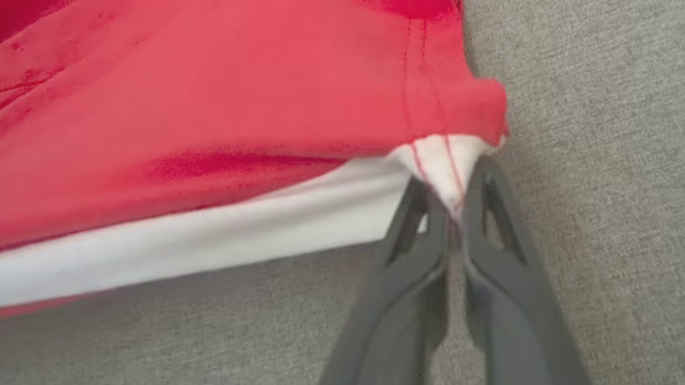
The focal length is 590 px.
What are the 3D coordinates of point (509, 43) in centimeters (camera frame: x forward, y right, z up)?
(19.3, 5.7, 5.1)

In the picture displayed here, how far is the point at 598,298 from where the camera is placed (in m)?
0.15

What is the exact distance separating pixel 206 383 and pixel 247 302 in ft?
0.09

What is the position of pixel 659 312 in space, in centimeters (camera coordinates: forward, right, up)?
(13.8, 8.0, -3.1)

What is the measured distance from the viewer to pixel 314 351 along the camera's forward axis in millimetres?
179

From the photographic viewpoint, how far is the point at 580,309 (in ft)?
0.48

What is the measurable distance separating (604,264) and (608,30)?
3.13 inches

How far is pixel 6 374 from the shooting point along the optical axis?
23.1cm

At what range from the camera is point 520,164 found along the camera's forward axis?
0.17 meters

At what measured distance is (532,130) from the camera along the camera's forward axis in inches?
6.85

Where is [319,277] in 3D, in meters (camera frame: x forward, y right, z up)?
(0.187, -0.006, -0.026)

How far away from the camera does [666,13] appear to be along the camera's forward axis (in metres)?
0.17

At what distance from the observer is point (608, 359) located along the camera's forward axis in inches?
5.49

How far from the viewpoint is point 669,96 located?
0.515 ft

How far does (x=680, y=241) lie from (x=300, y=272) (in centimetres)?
11.3
